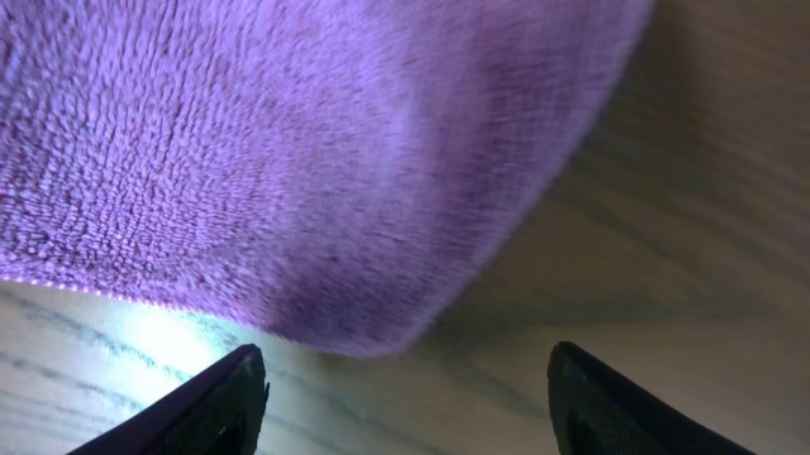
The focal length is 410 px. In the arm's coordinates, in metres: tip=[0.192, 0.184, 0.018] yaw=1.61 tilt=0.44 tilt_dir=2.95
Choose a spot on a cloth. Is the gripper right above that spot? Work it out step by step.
Cloth: pixel (282, 158)
Spot straight below the gripper: (390, 337)
Gap right in the image ≈ -0.033 m
Gap up in the image ≈ 0.054 m
Image right, in the arm's axes = (cos(yaw), sin(yaw)) = (cos(1.61), sin(1.61)) = (-0.039, 0.999)
Image up, in the arm's axes = (-sin(yaw), cos(yaw)) = (-0.999, -0.039)
Move = gap right × image right + gap up × image up = -0.033 × (-0.039, 0.999) + 0.054 × (-0.999, -0.039) = (-0.053, -0.035) m
Goal = tip + move = (0.192, 0.184) + (-0.053, -0.035) = (0.139, 0.149) m
Length of the move = √((-0.053)² + (-0.035)²) = 0.064 m
Lined up (within 0.02 m)? 0.064 ≥ 0.02, so no
